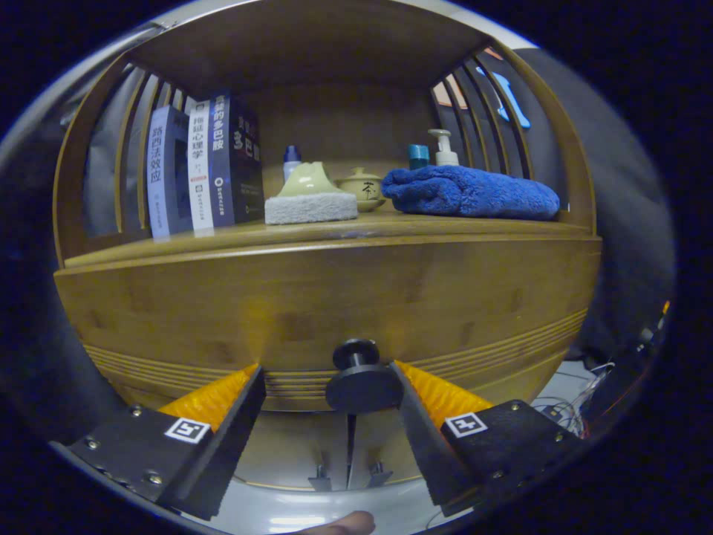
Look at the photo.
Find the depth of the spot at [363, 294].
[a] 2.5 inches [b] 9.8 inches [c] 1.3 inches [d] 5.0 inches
[d] 5.0 inches

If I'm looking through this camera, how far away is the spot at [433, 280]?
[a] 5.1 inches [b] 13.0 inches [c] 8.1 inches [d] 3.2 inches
[a] 5.1 inches

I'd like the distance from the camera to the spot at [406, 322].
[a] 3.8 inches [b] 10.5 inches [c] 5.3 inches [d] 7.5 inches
[c] 5.3 inches

